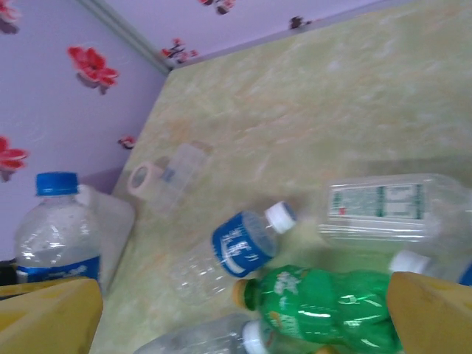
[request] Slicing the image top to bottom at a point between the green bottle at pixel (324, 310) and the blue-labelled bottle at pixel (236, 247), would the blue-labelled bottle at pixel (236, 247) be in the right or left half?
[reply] left
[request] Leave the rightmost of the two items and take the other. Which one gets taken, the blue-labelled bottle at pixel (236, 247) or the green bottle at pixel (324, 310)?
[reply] the blue-labelled bottle
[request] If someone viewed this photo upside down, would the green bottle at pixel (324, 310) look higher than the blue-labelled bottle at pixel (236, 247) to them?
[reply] yes
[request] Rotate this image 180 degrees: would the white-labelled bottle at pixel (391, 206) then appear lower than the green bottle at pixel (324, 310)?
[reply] yes
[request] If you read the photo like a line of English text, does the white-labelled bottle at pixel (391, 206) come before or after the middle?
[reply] after
